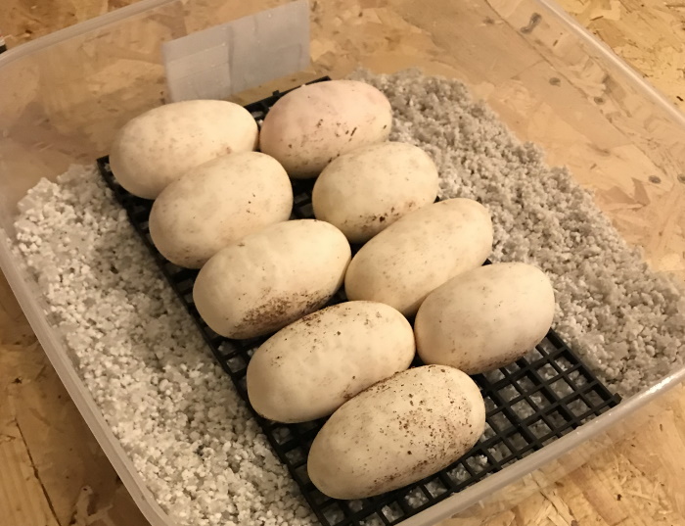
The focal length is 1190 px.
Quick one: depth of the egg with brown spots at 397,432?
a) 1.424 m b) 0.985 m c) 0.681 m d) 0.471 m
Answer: d) 0.471 m
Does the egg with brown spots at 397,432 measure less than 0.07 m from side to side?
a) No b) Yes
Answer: b) Yes
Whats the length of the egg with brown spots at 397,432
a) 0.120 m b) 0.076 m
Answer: b) 0.076 m
